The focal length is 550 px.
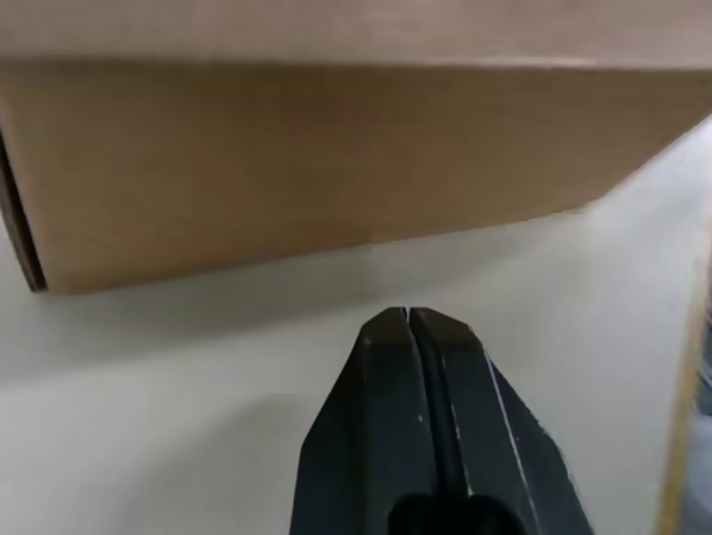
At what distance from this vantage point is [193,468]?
9.4 cm

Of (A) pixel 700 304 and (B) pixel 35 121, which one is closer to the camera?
(B) pixel 35 121

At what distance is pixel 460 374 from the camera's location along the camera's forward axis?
0.07 metres

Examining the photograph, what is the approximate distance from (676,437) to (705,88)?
0.09 m

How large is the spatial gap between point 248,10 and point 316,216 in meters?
0.04

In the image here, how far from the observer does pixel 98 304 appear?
10.2cm

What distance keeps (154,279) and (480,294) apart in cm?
7.6

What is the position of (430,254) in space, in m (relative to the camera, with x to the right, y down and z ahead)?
(0.018, -0.003, 0.134)

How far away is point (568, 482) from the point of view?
59mm

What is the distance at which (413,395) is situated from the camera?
2.59 inches

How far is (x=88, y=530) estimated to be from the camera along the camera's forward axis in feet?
0.28

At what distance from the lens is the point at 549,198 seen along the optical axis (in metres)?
0.14

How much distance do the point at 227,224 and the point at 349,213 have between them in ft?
0.08

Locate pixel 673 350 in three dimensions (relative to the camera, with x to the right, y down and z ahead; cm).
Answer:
(9.2, 2.4, 15.5)

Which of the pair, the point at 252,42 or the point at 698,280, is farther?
the point at 698,280

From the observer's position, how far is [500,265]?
0.14 m

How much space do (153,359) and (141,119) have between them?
0.05 meters

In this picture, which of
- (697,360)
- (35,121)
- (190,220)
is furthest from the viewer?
(697,360)

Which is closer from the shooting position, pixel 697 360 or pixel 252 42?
pixel 252 42

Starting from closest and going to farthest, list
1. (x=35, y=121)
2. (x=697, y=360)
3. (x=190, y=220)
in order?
(x=35, y=121)
(x=190, y=220)
(x=697, y=360)

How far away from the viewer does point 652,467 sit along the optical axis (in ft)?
0.45

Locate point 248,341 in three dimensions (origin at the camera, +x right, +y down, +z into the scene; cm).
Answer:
(-2.1, 1.5, 10.9)

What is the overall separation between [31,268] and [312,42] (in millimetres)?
59
